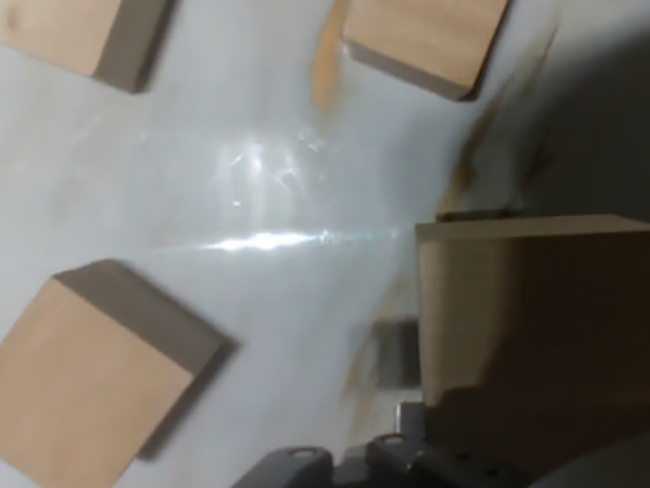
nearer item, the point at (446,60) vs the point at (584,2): The point at (446,60).
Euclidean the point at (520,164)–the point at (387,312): 83 millimeters.
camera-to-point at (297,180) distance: 326 millimeters.
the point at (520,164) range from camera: 321 millimeters.
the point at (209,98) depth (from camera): 325 millimeters.
